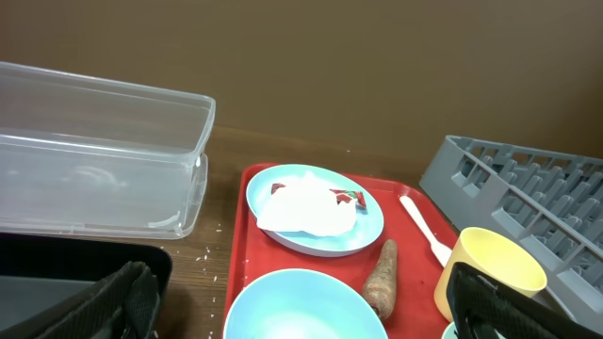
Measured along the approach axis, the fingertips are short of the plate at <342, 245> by 9 in.
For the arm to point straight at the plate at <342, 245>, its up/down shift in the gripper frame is 7 in down.
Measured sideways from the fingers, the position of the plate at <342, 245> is 2 in to the right.
